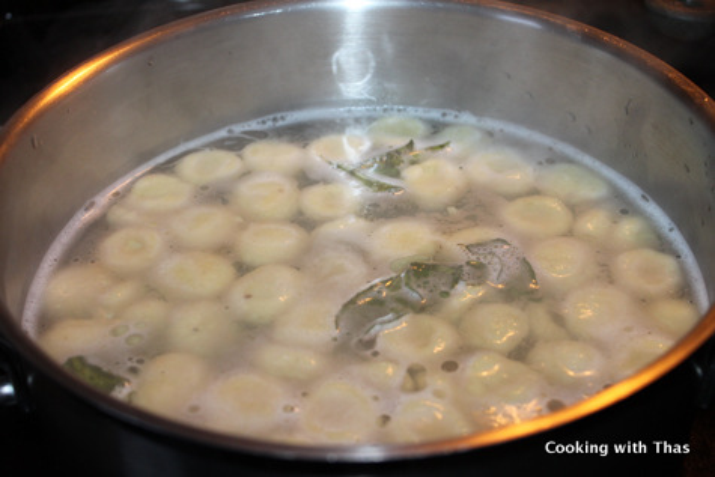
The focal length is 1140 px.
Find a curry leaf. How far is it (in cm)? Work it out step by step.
Position in the image: (431, 289)
Opposite edges: (336, 324), (524, 258)
Apparent span = √((524 - 336)² + (324 - 258)²) = 199 px
Actual span ≈ 6.8 cm
Distance = focal length · actual span / apparent span = 1140 · 6.8 / 199 = 39.0 cm
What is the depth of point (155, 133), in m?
0.46
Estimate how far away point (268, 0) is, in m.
0.45
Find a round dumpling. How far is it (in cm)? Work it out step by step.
Position in the image: (246, 404)
Opposite edges: (200, 402), (288, 404)
Apparent span = √((288 - 200)² + (404 - 402)²) = 88 px
Actual span ≈ 2.7 cm
Distance = focal length · actual span / apparent span = 1140 · 2.7 / 88 = 35.0 cm
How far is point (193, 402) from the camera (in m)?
0.35
